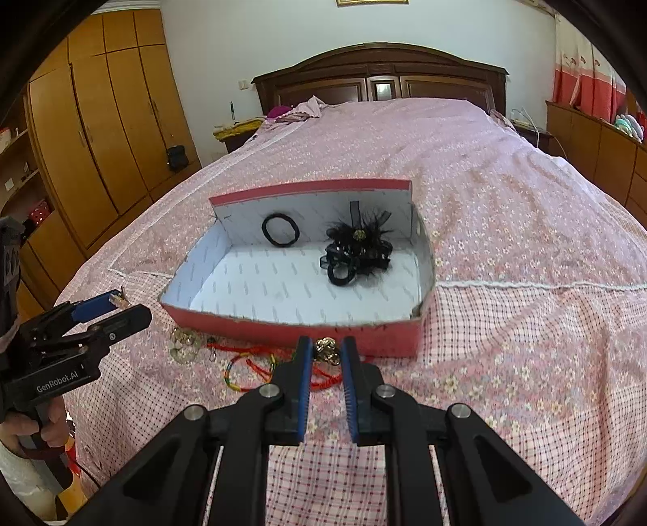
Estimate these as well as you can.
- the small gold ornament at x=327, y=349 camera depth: 12 cm
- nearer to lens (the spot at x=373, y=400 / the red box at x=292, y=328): the spot at x=373, y=400
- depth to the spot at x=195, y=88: 176 cm
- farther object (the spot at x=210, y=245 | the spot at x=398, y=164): the spot at x=398, y=164
